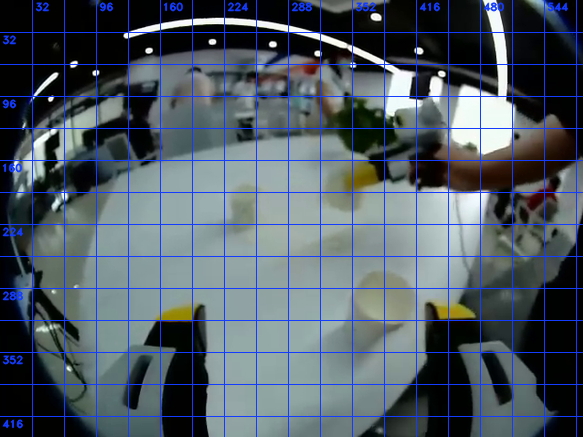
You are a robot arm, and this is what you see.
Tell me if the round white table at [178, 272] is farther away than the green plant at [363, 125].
No

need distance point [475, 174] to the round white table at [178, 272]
20.7 inches

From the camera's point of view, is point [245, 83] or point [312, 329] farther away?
Point [245, 83]

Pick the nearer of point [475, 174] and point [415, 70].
Point [475, 174]

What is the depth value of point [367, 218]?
19.2 inches

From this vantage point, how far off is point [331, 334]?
9.5 inches

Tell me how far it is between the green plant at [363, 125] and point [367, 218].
16.0 inches

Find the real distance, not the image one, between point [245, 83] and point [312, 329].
197.5 inches

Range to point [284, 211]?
19.6 inches

